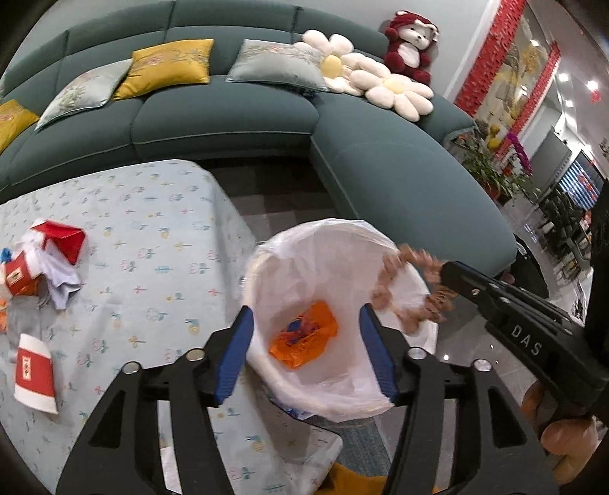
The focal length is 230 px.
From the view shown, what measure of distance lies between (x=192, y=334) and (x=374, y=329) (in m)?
0.198

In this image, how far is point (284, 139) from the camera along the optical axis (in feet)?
2.688

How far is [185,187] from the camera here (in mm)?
334

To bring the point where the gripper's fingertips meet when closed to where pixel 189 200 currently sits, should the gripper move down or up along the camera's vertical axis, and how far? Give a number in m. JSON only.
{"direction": "up", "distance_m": 0.105}

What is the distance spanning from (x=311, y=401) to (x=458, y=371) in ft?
0.511

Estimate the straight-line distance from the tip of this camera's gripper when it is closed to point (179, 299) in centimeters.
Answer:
17.4

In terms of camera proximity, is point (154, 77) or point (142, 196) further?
point (154, 77)

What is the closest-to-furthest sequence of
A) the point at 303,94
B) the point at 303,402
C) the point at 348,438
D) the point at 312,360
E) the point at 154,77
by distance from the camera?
the point at 303,402
the point at 312,360
the point at 348,438
the point at 154,77
the point at 303,94

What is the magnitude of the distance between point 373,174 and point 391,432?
0.801m

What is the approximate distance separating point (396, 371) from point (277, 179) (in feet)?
3.643

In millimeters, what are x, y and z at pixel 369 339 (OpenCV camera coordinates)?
(29, 42, 98)

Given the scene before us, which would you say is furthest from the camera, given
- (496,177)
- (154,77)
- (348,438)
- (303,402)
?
(496,177)

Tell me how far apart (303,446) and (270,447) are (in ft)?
0.360

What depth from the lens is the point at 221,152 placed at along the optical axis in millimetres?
786

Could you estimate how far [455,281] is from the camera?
140 millimetres

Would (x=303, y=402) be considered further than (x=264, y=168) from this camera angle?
No

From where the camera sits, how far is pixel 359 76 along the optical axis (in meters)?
1.028

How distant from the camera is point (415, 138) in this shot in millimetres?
847

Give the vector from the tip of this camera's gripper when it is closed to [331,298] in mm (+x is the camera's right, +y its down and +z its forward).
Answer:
(50, 62, 309)

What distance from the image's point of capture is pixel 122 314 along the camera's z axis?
19.7 centimetres

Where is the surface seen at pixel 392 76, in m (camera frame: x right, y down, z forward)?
(0.550, -1.075, 1.112)

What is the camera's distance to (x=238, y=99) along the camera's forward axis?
699mm

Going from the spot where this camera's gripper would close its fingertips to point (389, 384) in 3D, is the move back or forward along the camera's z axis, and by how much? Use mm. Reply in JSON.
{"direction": "back", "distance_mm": 61}

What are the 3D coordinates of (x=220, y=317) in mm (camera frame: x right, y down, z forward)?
(-92, 75, 234)

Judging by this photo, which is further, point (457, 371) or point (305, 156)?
point (305, 156)

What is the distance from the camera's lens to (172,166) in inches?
14.09

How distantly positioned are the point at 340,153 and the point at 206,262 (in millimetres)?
577
